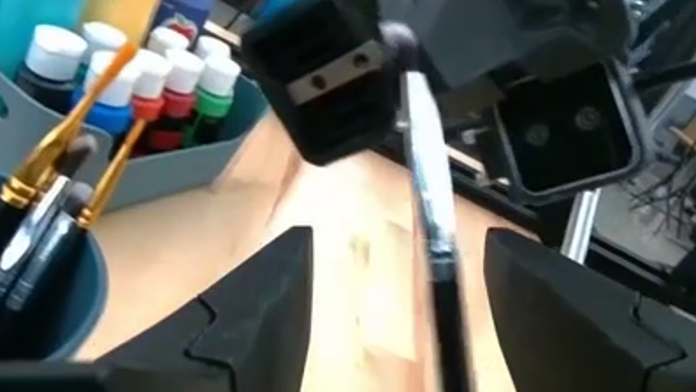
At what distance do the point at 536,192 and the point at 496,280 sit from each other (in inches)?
4.79

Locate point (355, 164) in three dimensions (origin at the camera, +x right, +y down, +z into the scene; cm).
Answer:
(0.9, -3.7, 65.2)

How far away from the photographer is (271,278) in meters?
0.084

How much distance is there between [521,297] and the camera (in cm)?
8.9

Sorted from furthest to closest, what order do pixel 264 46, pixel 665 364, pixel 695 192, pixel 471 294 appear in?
pixel 695 192
pixel 471 294
pixel 264 46
pixel 665 364

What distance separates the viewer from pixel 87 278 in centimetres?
16.2

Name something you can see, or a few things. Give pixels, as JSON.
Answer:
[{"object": "silver metal ferrule", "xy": [431, 171]}]

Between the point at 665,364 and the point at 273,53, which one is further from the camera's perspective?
the point at 273,53

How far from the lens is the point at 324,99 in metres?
0.219

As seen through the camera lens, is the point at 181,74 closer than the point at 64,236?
No

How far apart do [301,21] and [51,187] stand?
100mm

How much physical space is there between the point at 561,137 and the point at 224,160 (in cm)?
29.7

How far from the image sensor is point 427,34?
0.405 feet

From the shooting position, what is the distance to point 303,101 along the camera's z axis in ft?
0.716

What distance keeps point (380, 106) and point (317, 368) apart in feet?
0.651

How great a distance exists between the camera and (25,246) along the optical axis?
0.167 meters

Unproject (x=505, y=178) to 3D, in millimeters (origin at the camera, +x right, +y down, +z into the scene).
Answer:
(60, -7, 217)

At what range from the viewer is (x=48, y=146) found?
169mm
